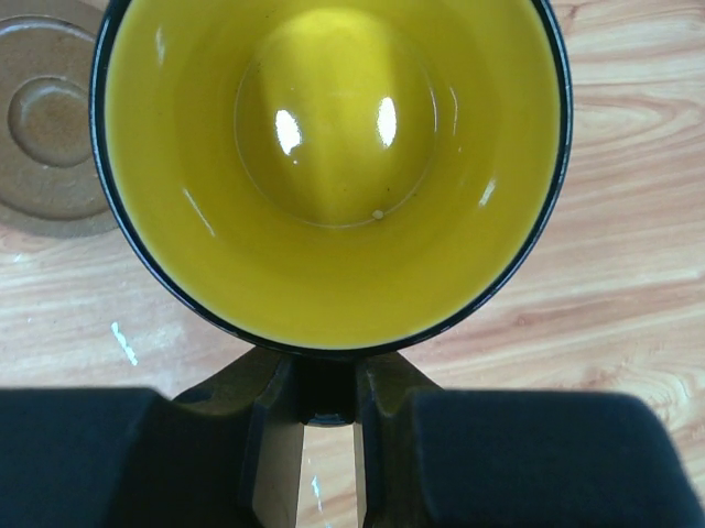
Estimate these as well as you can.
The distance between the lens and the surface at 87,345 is 22.8 cm.
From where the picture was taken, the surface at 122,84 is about 8.1 cm away.
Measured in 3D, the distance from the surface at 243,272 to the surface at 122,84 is 4.5 cm.
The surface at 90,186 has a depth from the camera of 20.4 cm.
